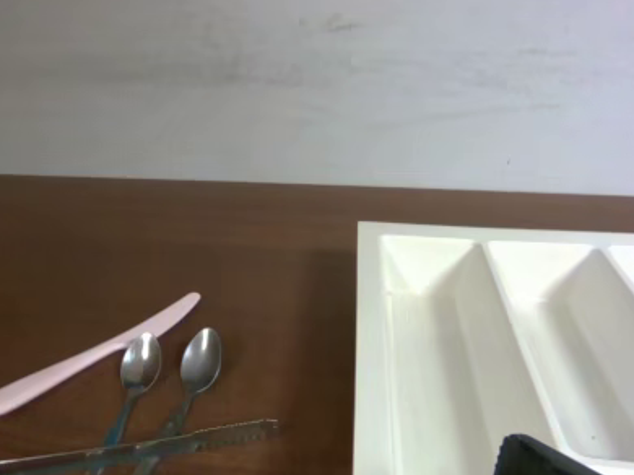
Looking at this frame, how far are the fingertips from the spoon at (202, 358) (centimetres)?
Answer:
25.8 centimetres.
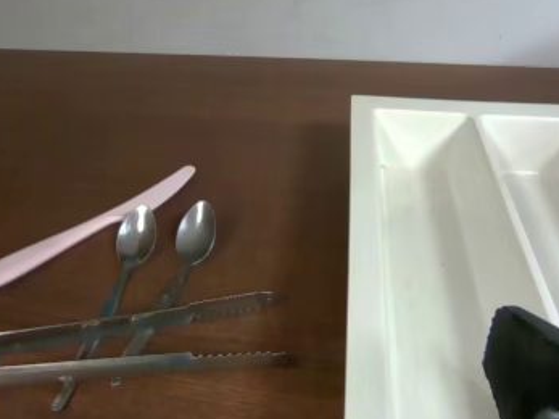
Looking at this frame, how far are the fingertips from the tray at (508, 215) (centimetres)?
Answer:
26.0 centimetres.
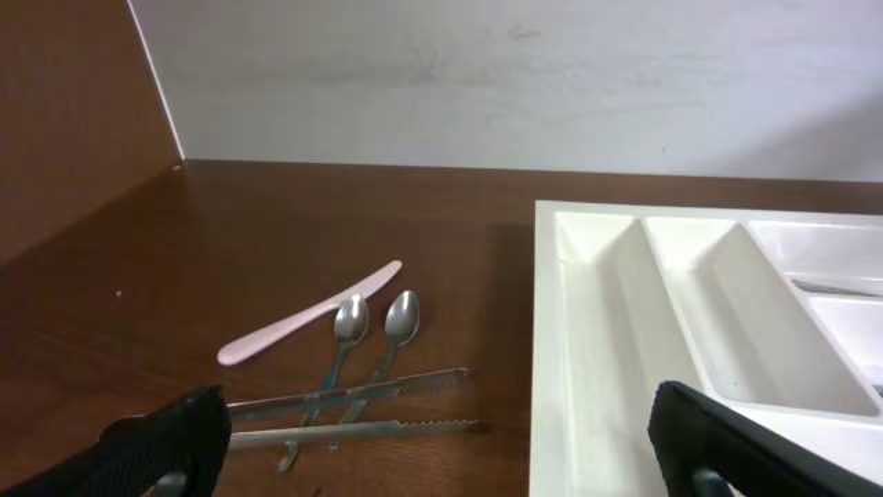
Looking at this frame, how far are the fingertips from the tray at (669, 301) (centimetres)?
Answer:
26.1 centimetres.
